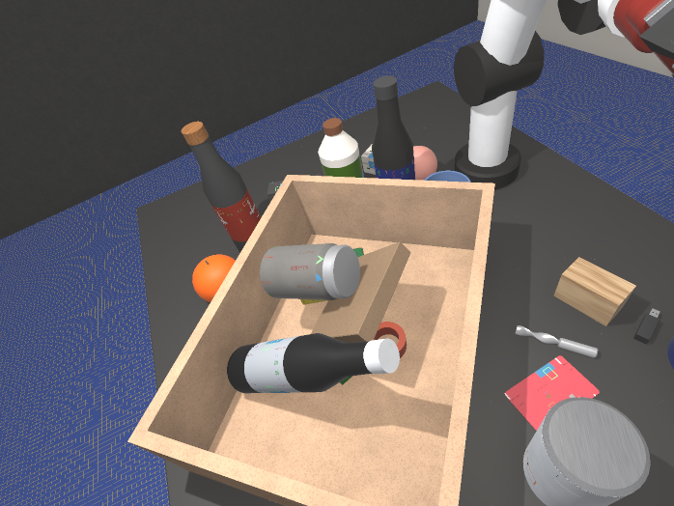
the bottle at (307, 363) vs pixel (333, 407) closest: bottle at (307, 363)
the box at (366, 298) vs pixel (259, 209) closest: box at (366, 298)
the jar at (310, 271) distance from the bottle at (307, 363) (inches): 4
the jar at (310, 271) depth from viewpoint (inches): 17
camera distance pixel (135, 19) minus pixel (275, 331) (inches): 67
range to pixel (87, 411) (inches): 63
pixel (462, 387) camera distance (inches): 13
